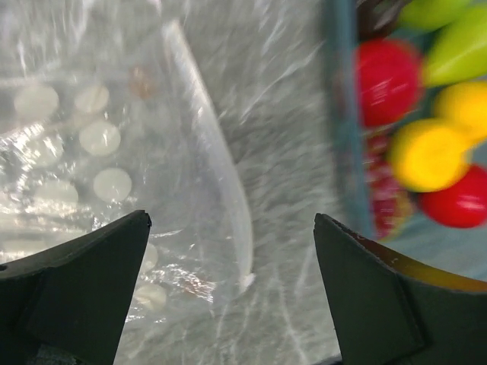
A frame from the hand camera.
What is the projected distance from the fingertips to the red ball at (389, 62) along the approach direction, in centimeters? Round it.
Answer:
15
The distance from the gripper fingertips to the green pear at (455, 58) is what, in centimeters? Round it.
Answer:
30
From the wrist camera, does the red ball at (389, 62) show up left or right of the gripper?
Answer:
right
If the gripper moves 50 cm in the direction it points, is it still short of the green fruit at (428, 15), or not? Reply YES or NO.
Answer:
NO
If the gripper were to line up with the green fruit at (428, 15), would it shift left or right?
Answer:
right
